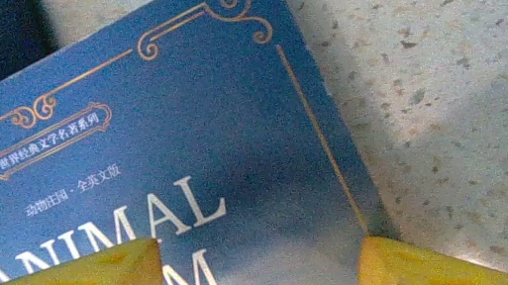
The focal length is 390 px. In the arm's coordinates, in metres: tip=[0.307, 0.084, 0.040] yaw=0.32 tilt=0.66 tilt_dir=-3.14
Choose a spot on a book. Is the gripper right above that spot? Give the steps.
Book: pixel (185, 127)
Spot straight below the gripper: (264, 253)
Gap right in the picture ≈ -0.024 m
Gap up in the picture ≈ 0.029 m
Picture right, in the arm's axes = (cos(yaw), sin(yaw)) = (cos(0.32), sin(0.32)) = (0.949, 0.315)
Picture up, in the arm's axes = (-sin(yaw), cos(yaw)) = (-0.315, 0.949)
Move = gap right * picture right + gap up * picture up = -0.024 * (0.949, 0.315) + 0.029 * (-0.315, 0.949) = (-0.032, 0.020) m
Target = tip + move = (0.307, 0.084) + (-0.032, 0.020) = (0.275, 0.104) m
Length of the move = sqrt((-0.032)^2 + 0.020^2) = 0.038 m
Lined up (within 0.02 m)? 0.038 >= 0.02, so no
